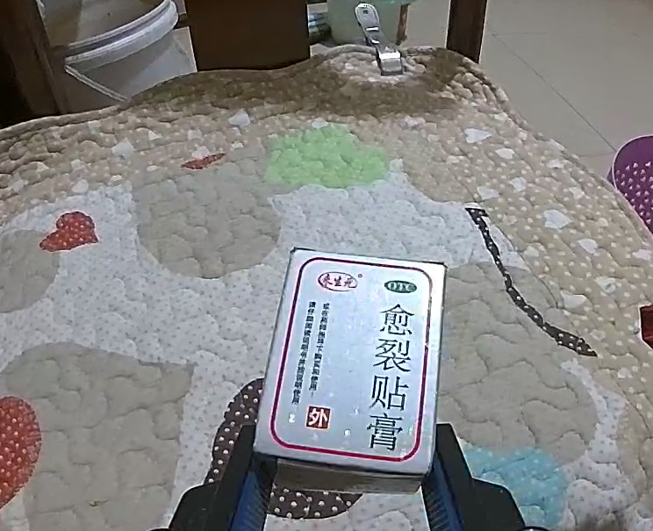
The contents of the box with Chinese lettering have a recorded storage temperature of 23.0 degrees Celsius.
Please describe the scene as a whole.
A small silver-white box with Chinese lettering and a red border is positioned between two dark gripper fingers above a quilted fabric with hearts and other patches. A metal clip is attached to the far edge of the fabric. Dark wooden posts, a white bucket and a pale tiled floor are visible in the background, and part of a purple dotted container appears at the right.
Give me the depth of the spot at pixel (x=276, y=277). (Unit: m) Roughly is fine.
0.31
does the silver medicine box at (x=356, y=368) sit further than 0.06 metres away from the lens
yes
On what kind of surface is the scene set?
The scene is set on a quilted, patterned fabric cover.
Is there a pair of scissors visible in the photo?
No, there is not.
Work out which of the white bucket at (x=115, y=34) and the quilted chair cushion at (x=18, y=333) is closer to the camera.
quilted chair cushion
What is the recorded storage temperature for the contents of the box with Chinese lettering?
23.0 degrees Celsius
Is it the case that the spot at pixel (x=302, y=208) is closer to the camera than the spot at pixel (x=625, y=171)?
yes
